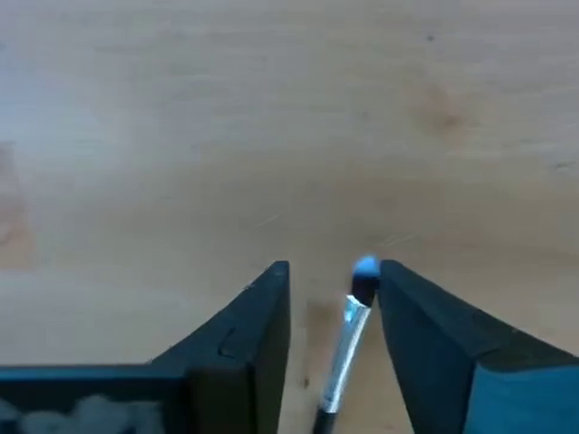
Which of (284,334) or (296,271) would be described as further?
(296,271)

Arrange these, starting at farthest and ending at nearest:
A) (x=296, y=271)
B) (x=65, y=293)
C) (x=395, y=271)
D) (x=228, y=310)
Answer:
(x=65, y=293), (x=296, y=271), (x=395, y=271), (x=228, y=310)

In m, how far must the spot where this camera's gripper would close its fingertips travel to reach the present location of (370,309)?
0.02

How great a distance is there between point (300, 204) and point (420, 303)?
0.151 feet

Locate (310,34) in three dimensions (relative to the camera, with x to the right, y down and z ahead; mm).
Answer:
(5, -46, 97)

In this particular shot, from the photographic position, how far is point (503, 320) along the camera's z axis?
110 mm

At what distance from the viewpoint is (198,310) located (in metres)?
0.13

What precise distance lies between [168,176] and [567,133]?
0.350 ft

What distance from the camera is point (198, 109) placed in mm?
109

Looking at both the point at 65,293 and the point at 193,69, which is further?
the point at 65,293

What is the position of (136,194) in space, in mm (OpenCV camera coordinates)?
(-46, -7, 121)

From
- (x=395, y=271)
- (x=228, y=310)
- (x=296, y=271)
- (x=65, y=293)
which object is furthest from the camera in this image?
(x=65, y=293)

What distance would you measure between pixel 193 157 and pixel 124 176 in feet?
0.08

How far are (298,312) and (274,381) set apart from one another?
4.6cm

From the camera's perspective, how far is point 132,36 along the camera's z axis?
0.349 ft

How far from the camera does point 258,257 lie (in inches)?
4.71

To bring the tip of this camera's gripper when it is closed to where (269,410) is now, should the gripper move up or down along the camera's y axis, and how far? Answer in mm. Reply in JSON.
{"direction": "down", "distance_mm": 18}

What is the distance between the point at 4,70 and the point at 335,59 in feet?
0.32

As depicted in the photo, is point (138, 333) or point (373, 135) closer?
point (373, 135)

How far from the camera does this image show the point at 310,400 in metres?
0.13

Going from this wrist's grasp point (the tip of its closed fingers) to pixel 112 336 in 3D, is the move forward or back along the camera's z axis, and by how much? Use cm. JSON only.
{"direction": "forward", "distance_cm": 3.2}

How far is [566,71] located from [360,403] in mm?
112

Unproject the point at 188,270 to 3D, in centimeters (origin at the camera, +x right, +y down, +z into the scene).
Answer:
(-3.2, 1.7, 12.6)

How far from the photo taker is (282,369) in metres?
0.09

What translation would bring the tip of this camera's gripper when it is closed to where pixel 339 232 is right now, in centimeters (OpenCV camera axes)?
(0.0, -1.4, 0.3)

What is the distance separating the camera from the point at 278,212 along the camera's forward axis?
11.4 centimetres

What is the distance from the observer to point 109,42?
10.8cm
